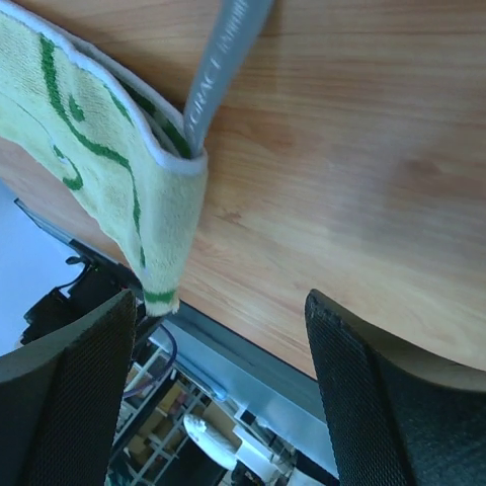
hand lined up w/ the towel at pixel (x=96, y=162) to within 0.05 metres?
no

If the gripper moves 0.05 metres in the direction it points, is it still short of the towel at pixel (x=96, y=162), or not?
yes

